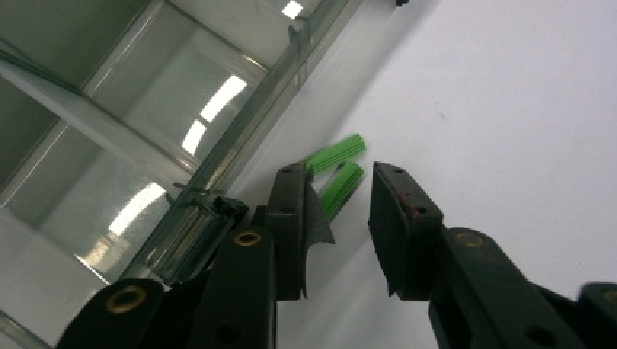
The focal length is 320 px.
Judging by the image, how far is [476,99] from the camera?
0.119 m

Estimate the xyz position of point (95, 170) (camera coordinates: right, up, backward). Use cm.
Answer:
(-7.6, 0.1, -11.2)

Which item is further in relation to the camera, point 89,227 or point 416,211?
point 89,227

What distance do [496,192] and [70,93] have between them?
15.1 centimetres

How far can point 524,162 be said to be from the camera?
4.63 inches

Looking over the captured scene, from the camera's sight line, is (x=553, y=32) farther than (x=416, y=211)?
Yes

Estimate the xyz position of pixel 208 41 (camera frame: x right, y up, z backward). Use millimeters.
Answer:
(-37, 49, -116)

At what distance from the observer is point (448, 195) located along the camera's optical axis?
116 millimetres

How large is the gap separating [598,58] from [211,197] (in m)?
0.152

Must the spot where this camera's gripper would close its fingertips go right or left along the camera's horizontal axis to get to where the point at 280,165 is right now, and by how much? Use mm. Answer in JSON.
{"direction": "left", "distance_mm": 20}

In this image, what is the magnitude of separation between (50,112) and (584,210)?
7.64 inches

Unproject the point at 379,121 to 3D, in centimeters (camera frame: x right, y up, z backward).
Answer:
(2.6, 2.0, -11.7)

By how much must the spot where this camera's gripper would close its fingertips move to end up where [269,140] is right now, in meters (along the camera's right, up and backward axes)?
(-0.024, 0.020, -0.002)

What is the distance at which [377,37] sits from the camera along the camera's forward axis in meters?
0.119

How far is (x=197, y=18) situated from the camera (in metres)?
0.115

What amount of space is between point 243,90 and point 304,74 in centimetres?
2.4

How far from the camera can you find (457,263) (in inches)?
2.43

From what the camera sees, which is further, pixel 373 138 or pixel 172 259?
pixel 373 138

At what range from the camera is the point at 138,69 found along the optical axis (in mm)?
114

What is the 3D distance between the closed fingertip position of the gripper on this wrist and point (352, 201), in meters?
0.007

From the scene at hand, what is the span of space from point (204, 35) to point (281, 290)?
9.5 cm

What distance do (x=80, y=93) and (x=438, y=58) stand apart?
0.131 meters

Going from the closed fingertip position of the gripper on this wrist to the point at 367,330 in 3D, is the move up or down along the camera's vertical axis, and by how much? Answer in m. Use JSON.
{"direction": "down", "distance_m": 0.048}

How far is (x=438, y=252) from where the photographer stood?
0.071 metres

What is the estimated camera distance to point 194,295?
0.063 meters
